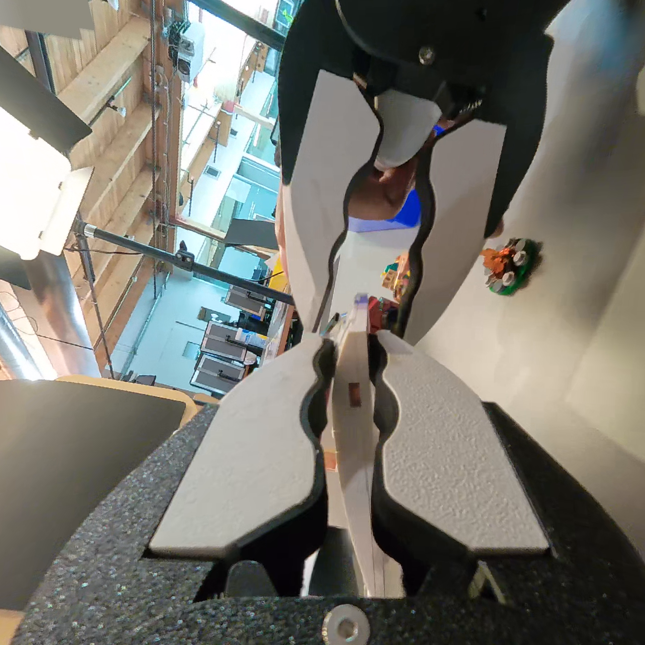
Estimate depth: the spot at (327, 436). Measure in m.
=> About 0.271 meters.
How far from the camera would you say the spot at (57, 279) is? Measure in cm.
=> Depth: 369.8 centimeters.
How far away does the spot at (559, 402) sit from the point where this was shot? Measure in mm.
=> It's roughly 151 millimeters from the lens.
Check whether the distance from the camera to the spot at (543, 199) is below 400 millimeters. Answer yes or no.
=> yes
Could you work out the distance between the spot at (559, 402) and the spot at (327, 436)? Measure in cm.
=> Roughly 16.0 centimeters in a straight line.
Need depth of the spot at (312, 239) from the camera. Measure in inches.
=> 5.9 inches, roughly.
